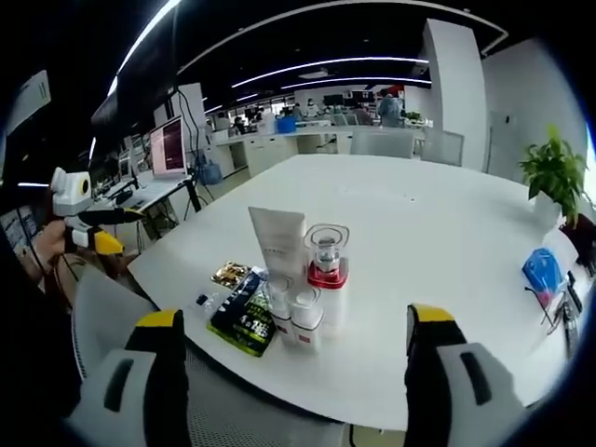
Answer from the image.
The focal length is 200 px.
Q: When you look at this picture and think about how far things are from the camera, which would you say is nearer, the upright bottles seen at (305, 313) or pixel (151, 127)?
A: the upright bottles seen at (305, 313)
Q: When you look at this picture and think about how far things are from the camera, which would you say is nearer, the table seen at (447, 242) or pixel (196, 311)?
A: pixel (196, 311)
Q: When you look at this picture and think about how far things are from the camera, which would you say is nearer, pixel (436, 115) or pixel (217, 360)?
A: pixel (217, 360)
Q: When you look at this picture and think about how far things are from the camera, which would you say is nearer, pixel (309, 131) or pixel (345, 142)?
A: pixel (345, 142)
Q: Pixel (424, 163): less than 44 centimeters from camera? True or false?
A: false
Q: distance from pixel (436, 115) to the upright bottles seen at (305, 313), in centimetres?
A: 292.6 centimeters
